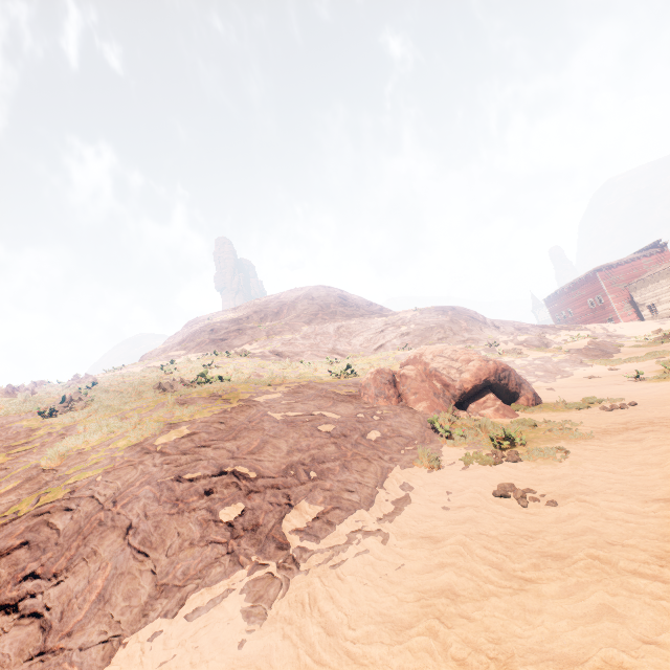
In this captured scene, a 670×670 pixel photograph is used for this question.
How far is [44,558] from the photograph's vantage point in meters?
4.46

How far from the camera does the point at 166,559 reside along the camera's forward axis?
4.57 meters

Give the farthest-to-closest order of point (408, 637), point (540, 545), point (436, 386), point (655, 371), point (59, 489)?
point (655, 371) > point (436, 386) > point (59, 489) > point (540, 545) > point (408, 637)

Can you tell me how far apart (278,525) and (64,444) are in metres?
5.58

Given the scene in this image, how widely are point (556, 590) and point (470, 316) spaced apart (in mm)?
35559

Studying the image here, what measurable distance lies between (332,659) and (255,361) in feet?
53.8

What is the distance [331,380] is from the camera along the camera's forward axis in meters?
12.6

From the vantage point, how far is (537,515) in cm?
470

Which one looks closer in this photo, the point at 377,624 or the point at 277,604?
the point at 377,624

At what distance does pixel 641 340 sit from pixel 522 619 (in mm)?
34550

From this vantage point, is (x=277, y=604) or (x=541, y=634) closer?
(x=541, y=634)

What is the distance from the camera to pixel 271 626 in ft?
11.7

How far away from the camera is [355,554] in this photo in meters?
4.43

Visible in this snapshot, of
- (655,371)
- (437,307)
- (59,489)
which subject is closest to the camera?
(59,489)

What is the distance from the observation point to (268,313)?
43.6 metres

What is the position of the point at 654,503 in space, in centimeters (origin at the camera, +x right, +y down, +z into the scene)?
(415, 218, 434)

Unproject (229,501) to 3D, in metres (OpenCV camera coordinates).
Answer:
(-1.70, 2.70, 5.42)

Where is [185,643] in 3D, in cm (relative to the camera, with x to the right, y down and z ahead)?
(-158, 327, 355)

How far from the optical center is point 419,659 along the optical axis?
2947 mm

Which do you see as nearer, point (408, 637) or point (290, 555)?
point (408, 637)

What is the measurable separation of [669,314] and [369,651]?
209 ft

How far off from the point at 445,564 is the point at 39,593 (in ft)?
16.5

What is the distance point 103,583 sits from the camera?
429cm
